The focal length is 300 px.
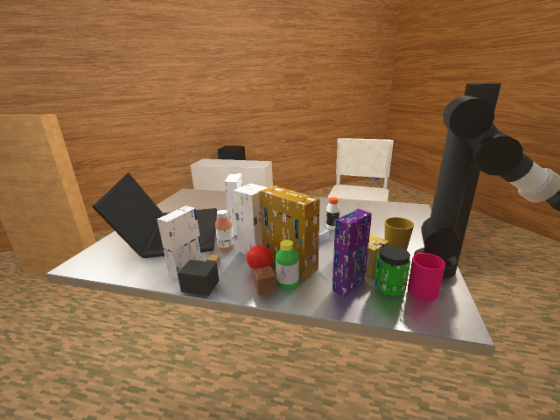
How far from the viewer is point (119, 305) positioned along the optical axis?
1957 millimetres

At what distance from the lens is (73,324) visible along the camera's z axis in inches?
71.67

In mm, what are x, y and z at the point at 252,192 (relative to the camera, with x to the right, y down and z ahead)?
(-74, -48, 821)

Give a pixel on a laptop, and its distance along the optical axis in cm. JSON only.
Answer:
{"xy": [142, 217], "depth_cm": 101.2}

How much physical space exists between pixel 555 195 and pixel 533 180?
1.98 inches

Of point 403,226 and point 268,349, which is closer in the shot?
point 403,226

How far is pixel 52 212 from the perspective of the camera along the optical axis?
1983 millimetres

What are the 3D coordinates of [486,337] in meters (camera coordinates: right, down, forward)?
(0.403, 0.249, 0.596)

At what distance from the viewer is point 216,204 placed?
1269 mm

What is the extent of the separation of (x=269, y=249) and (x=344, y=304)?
0.848ft

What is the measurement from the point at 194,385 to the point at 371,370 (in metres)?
0.85

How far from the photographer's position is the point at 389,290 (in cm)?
70.3

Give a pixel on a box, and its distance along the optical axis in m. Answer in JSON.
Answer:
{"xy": [248, 216], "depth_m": 0.834}

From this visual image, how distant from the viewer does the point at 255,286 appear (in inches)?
29.46

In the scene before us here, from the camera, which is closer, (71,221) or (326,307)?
(326,307)

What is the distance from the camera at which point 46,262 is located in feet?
7.25

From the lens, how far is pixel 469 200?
72.50 inches

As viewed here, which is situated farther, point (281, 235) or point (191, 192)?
point (191, 192)

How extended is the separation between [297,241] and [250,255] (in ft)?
0.43
